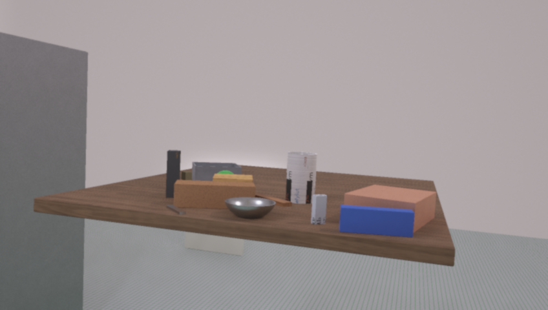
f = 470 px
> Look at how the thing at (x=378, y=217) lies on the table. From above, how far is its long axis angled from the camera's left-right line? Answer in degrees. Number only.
6
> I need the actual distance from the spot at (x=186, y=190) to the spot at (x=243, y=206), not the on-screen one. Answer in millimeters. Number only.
155
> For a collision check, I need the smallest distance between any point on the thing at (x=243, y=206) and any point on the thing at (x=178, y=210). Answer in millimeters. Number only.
74
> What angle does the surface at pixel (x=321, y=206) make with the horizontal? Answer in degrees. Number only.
90
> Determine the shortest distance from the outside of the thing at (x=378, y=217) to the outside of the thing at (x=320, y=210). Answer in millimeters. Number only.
38
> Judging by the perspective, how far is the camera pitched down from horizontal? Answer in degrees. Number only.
4
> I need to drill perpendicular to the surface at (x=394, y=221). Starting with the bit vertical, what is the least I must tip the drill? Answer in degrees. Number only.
90
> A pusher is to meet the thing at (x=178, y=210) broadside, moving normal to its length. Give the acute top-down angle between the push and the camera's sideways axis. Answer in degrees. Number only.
33
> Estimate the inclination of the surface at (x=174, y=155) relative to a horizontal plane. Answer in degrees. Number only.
90
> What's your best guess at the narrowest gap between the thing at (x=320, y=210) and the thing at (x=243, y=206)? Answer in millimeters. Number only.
71
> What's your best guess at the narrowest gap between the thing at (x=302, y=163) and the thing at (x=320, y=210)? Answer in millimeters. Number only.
186
